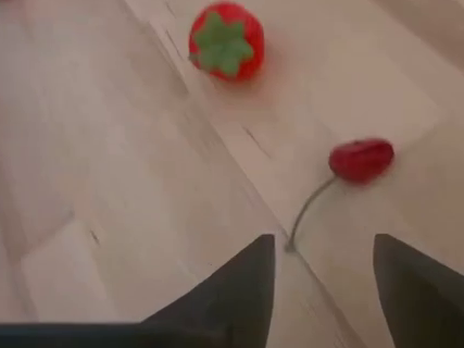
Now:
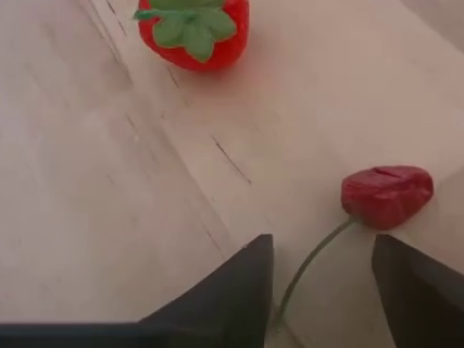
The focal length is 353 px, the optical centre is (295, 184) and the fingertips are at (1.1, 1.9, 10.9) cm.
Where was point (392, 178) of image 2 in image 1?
[362, 146]
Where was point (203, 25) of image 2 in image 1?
[231, 53]
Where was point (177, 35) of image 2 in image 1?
[214, 62]
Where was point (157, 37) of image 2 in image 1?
[202, 65]
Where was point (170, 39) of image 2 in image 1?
[210, 66]
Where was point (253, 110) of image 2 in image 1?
[273, 105]
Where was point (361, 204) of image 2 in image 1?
[341, 166]
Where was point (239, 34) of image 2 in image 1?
[257, 54]
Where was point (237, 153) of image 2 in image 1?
[262, 138]
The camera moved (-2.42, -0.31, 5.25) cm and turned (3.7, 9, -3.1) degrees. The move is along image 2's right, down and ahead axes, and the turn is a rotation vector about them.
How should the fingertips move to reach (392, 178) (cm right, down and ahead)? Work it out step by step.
Match in image 1: (362, 146)
Lens distortion: small
Corrected for the turn = (362, 146) rotated by (-3.7, -9, 3.1) degrees = (307, 172)
Parallax in x = 307 − 392 = -85 px
Pixels from centre = 307 − 295 = 12 px
Depth = (focal length × move right − pixels from centre × move ahead) ÷ parallax = (353 × (-2.42) − 12 × 5.25) ÷ (-85) = (-854.26 − 63) ÷ (-85) = -917.26 ÷ (-85) = 10.8 cm
Right of the camera = (x − centre x) × depth ÷ focal length = (392 − 295) × 10.8 ÷ 353 = 3.0 cm
Down from the camera = (y − centre y) × depth ÷ focal length = (178 − 184) × 10.8 ÷ 353 = -0.2 cm
Offset = (right, down, depth) − fingertips = (3.0, -0.2, 10.8) − (1.1, 1.9, 10.9) = (1.9, -2.1, -0.1) cm
Between the fingers? no
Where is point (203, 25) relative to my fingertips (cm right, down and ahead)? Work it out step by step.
Match in image 1: (231, 53)
Lens distortion: small
Corrected for the turn = (231, 53) rotated by (-3.7, -9, 3.1) degrees = (181, 69)
Parallax in y = 69 − 25 = 44 px
Pixels from centre = 69 − 184 = -115 px
Depth = (focal length × move down − pixels from centre × move ahead) ÷ parallax = (353 × (-0.31) − (-115) × 5.25) ÷ 44 = (-109.43 − (-603.75)) ÷ 44 = 494.32 ÷ 44 = 11.2 cm
Right of the camera = (x − centre x) × depth ÷ focal length = (203 − 295) × 11.2 ÷ 353 = -2.9 cm
Down from the camera = (y − centre y) × depth ÷ focal length = (25 − 184) × 11.2 ÷ 353 = -5.0 cm
Offset = (right, down, depth) − fingertips = (-2.9, -5.0, 11.2) − (1.1, 1.9, 10.9) = (-4.0, -6.9, 0.3) cm
Between the fingers? no
